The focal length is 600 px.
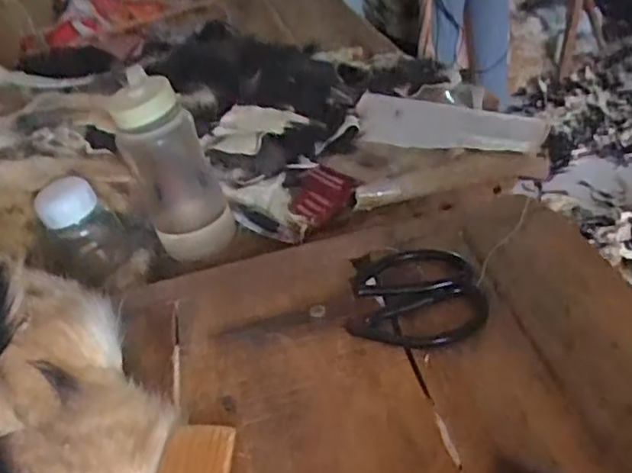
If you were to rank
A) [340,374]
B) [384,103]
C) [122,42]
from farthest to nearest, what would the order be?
[122,42]
[384,103]
[340,374]

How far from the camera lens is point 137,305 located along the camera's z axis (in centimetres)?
53.7

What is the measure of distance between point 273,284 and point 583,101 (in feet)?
6.71

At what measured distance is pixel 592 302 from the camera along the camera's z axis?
44.7cm

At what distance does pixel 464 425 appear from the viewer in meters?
0.39

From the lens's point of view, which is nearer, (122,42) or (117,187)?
(117,187)

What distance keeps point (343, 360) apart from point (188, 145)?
28.6 cm

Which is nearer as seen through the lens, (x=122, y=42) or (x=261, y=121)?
(x=261, y=121)

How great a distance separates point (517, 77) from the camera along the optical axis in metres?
2.12

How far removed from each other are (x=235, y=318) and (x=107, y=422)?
13.5 cm

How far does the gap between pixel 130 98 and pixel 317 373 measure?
0.32 m

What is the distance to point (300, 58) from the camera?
81.6cm

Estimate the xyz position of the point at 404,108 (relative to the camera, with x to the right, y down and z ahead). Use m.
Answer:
(0.117, -0.170, 0.789)

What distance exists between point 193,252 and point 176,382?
213 mm

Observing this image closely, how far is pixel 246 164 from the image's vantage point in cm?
70.7

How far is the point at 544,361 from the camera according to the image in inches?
16.31

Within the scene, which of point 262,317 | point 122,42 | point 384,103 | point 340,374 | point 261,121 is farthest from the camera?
point 122,42

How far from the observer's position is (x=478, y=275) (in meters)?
0.48

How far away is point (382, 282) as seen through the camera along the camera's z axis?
1.633 feet

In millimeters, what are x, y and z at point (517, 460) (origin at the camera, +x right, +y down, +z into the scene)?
(124, 138, 368)

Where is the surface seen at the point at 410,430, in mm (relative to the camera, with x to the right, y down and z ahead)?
(63, 129, 395)

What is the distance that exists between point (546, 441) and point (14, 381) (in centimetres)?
35.3

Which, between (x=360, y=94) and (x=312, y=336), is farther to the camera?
(x=360, y=94)
